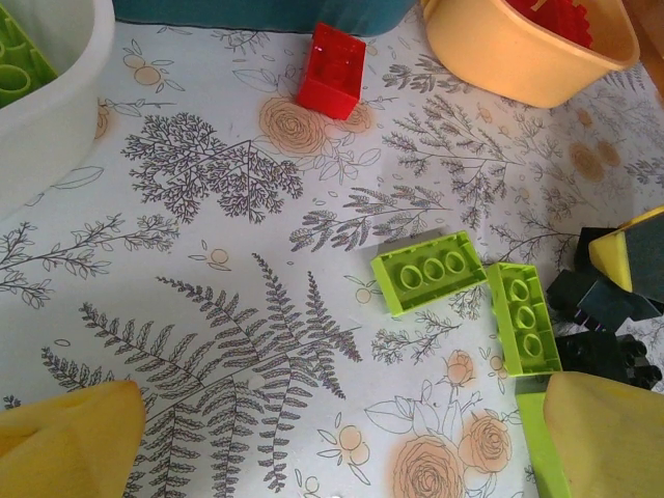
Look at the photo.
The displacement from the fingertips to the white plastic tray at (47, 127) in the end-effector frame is 8.9 cm left, 5.2 cm up and 5.6 cm forward.
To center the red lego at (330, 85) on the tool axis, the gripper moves 0.5 cm left and 5.6 cm up.
